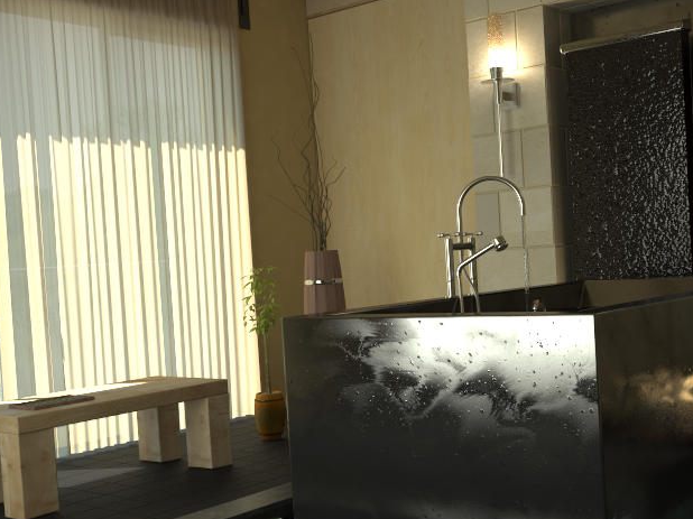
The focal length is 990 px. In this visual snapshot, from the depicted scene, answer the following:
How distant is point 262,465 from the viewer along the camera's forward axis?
4.51 meters

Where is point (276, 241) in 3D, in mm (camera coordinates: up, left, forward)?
(112, 443, 6272)

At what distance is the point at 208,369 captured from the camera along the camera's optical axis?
5.72 metres

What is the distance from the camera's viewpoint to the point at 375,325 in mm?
2926

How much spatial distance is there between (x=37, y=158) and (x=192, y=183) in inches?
40.3

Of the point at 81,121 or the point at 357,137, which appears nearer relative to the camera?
the point at 81,121

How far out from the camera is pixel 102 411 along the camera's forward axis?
4.02 m

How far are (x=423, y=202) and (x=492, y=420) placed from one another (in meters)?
3.49

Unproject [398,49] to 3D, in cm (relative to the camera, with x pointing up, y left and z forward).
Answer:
(128, -32, 616)

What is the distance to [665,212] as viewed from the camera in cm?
483

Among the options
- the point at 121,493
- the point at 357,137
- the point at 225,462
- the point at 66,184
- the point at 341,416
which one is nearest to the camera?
the point at 341,416

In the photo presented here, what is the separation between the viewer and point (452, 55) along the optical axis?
19.4ft

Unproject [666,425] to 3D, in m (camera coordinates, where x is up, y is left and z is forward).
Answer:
(-0.47, -0.90, 2.81)

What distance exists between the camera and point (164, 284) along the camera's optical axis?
5503 millimetres

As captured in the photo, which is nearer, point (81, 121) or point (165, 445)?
point (165, 445)

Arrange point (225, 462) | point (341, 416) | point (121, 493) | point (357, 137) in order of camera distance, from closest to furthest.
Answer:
1. point (341, 416)
2. point (121, 493)
3. point (225, 462)
4. point (357, 137)

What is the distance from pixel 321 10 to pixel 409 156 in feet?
3.90

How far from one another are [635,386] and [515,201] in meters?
2.74

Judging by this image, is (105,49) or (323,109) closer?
(105,49)

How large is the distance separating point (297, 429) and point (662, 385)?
3.63ft

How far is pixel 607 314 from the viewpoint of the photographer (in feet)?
8.34

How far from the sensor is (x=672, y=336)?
9.40 feet

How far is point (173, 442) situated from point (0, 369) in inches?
38.4
